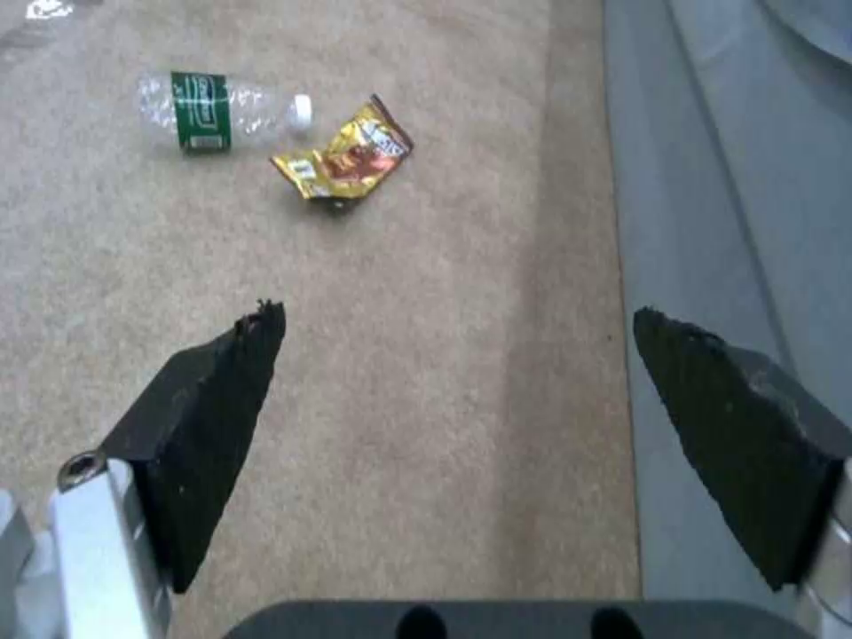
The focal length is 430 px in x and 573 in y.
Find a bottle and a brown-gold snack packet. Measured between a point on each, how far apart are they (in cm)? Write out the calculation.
Bottle: pixel (193, 112), depth ~ 45.9 cm
Brown-gold snack packet: pixel (371, 145), depth ~ 56.0 cm
Offset in the image plane ~ 17.7 cm
Depth offset = 56.0 - 45.9 = 10.1 cm
Straight-line distance = sqrt(offset in the image plane**2 + depth offset**2) = sqrt(17.7**2 + 10.1**2) = 20.4 cm
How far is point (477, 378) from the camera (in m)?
0.421
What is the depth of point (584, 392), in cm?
44.1
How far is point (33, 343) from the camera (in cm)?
34.0
